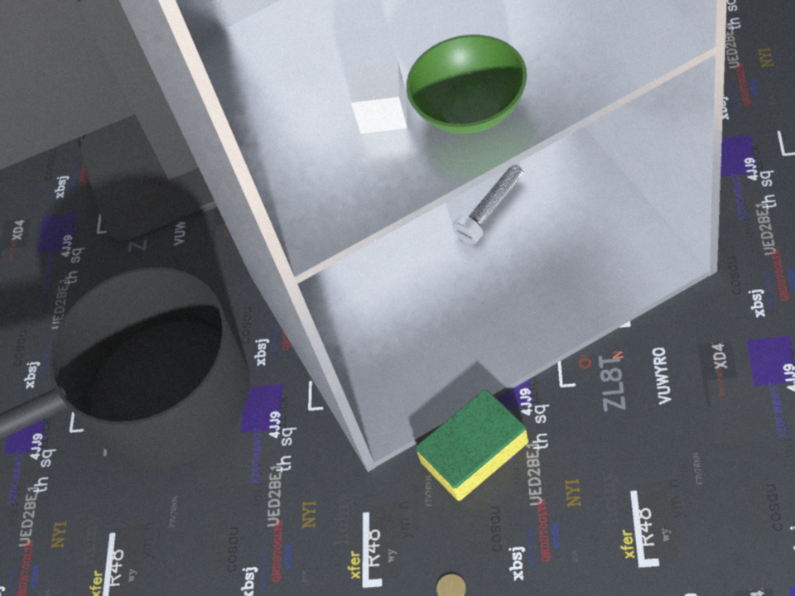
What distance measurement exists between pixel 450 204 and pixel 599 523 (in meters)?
0.378

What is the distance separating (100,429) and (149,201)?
12.53 inches

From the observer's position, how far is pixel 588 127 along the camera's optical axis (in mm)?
1415

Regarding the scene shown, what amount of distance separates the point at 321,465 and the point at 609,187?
15.93 inches

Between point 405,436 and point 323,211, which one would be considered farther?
point 405,436

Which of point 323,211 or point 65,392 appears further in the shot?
point 65,392

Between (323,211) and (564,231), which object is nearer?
(323,211)

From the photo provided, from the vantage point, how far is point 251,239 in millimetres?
1092

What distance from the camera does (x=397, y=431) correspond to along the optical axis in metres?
1.271

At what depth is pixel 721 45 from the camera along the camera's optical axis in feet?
3.449

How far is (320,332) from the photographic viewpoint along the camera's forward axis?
52.99 inches

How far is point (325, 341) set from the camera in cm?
133.9

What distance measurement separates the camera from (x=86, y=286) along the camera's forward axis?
56.64 inches

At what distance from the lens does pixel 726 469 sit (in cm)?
120.3

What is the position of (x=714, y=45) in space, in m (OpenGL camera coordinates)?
(0.243, 0.194, -1.050)

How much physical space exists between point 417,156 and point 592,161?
404 millimetres

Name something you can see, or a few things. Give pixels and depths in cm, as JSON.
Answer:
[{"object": "bolt", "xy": [486, 206], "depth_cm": 136.7}, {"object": "sponge", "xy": [472, 444], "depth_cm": 122.4}]

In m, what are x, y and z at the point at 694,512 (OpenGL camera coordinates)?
(0.258, -0.186, -1.187)
